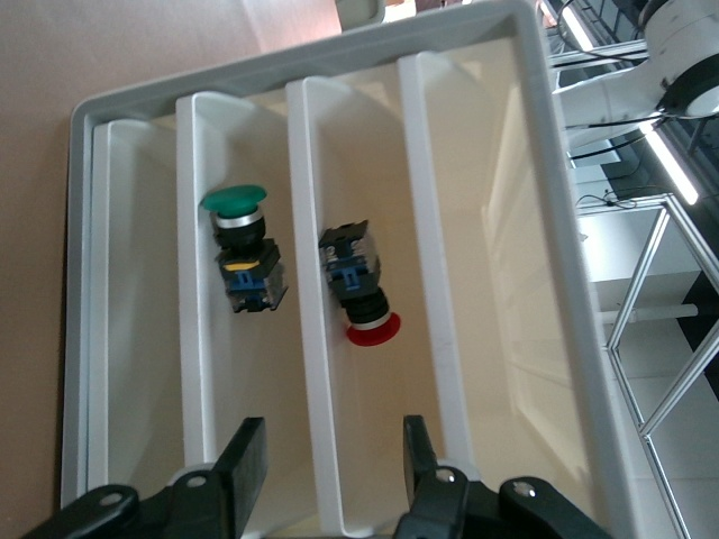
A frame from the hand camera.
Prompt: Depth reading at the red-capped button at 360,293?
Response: 276 mm.

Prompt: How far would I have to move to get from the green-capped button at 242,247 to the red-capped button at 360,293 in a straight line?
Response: 79 mm.

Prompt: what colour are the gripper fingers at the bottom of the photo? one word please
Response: black

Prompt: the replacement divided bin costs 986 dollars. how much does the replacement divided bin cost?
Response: it costs 986 dollars.

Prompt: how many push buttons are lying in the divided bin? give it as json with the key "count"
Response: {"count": 2}

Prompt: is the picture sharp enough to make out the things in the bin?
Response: yes, the things in the bin look clear and reasonably sharp.

